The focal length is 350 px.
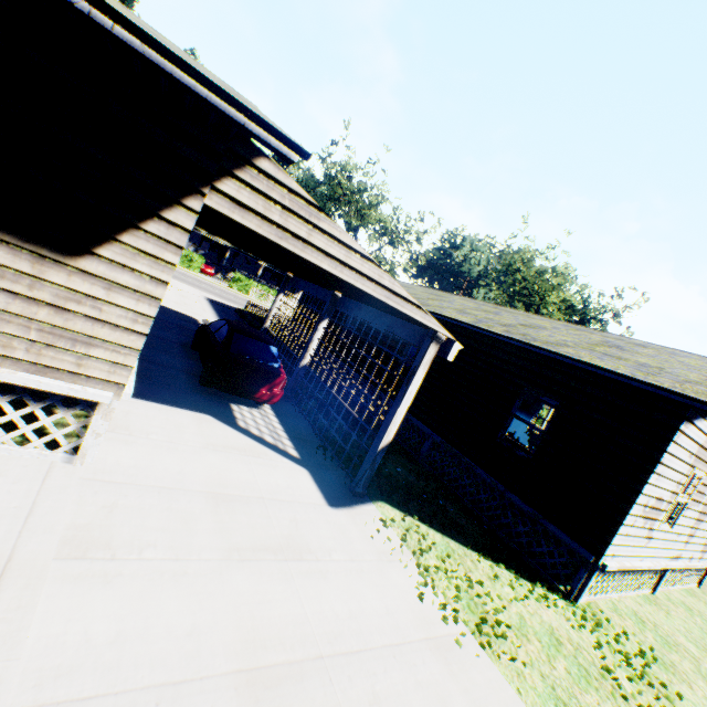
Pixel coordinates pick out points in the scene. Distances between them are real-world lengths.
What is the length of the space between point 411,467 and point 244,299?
1140 inches

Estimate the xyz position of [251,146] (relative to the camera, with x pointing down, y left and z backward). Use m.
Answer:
(-2.52, 1.25, -4.31)

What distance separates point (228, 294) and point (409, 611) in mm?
31814

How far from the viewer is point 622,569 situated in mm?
8039

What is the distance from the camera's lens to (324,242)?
5098 millimetres

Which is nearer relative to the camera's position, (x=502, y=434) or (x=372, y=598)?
(x=372, y=598)

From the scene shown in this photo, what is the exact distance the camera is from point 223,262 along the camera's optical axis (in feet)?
162

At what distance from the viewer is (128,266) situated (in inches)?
162

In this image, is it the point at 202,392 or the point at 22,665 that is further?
the point at 202,392

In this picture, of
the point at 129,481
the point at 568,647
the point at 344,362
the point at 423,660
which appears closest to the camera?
the point at 423,660

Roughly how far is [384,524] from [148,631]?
14.0 feet

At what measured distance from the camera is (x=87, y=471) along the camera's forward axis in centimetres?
454

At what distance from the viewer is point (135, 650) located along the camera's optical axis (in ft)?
9.63

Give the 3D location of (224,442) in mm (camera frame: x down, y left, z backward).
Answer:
(1720, 2489, -6836)

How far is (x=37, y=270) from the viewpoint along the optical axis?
376 centimetres

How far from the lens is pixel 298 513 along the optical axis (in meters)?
5.77

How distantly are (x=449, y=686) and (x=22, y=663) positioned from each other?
4048 mm

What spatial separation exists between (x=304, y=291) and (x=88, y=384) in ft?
30.8

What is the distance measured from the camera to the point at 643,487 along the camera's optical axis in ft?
22.3

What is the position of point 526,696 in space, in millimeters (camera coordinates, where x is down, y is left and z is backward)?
(4238, -2136, -4367)

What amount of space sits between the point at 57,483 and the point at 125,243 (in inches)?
115

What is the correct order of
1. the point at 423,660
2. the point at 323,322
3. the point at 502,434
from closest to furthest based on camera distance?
the point at 423,660, the point at 502,434, the point at 323,322
